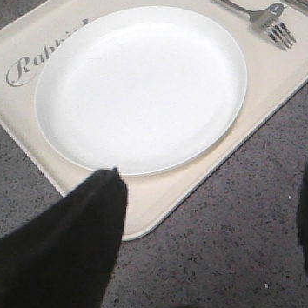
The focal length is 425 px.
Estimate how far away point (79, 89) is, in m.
0.390
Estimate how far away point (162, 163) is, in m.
0.335
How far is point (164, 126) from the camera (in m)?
0.359
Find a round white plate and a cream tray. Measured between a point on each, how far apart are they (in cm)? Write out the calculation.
Round white plate: at (140, 90), depth ≈ 38.4 cm
Cream tray: at (151, 210), depth ≈ 32.0 cm
Difference across the image ≈ 9.4 cm
Depth difference = 38.4 − 32.0 = 6.4 cm
Straight-line distance = √(difference across the image² + depth difference²) = √(9.4² + 6.4²) = 11.4 cm
